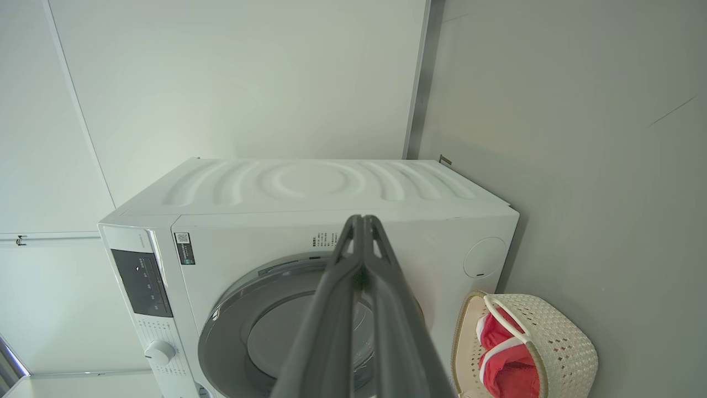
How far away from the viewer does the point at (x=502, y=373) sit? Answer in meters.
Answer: 0.433 meters
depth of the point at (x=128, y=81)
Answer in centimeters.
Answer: 64.0 centimeters
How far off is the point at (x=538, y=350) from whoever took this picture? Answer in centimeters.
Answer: 34.4 centimeters
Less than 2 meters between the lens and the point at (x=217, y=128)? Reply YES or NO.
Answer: YES
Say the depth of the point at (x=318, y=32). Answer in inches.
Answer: 26.6 inches
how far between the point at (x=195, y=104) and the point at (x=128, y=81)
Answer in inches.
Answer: 6.1 inches
